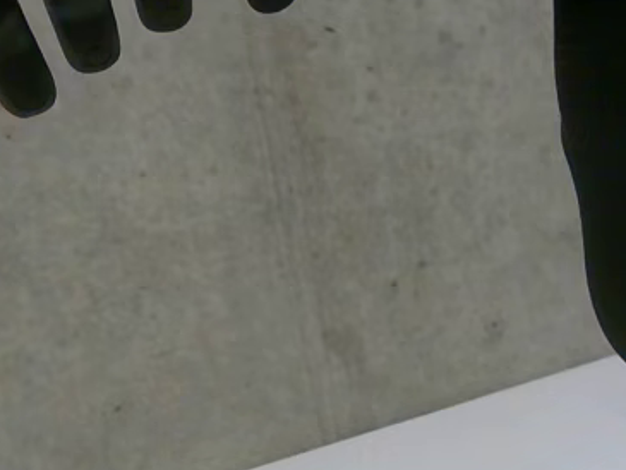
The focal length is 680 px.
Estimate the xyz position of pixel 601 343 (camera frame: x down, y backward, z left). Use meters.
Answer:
(0.132, -0.818, -0.348)

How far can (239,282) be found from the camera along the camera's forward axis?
0.678m

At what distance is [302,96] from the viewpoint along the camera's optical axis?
68.5 centimetres

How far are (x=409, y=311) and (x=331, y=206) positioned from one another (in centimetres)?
14.6

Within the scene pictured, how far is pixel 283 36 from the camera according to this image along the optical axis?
2.217ft

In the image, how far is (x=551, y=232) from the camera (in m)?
0.788

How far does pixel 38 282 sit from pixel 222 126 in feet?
0.752

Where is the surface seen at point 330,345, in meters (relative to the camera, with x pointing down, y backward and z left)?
(0.118, -0.713, -0.018)

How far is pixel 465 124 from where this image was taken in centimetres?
74.3

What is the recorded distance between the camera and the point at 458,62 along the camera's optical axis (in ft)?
2.414

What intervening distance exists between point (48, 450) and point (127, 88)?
0.355 m

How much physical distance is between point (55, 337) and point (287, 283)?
9.13 inches

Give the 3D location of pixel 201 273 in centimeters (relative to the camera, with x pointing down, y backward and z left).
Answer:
(3.9, -66.5, 11.1)

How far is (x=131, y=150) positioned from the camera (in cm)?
63.7

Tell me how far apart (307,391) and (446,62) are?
0.381 m

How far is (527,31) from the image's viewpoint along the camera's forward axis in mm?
759

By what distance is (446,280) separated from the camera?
2.462 feet

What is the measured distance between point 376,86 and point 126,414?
419 millimetres
